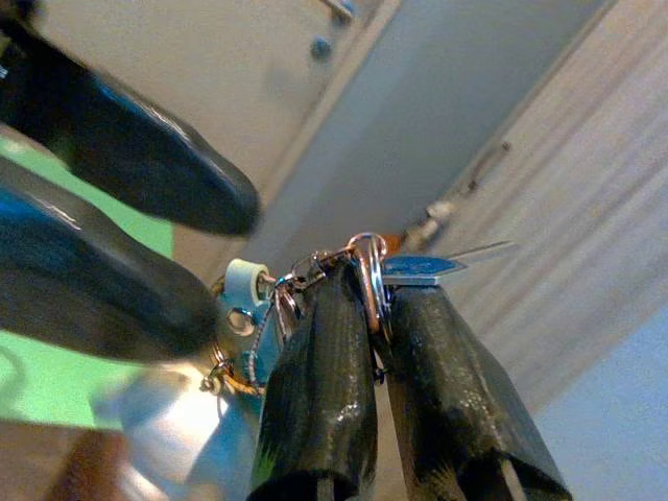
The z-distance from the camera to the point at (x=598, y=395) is 31 cm.
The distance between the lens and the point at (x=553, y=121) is 73 cm.
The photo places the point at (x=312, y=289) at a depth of 8 cm.
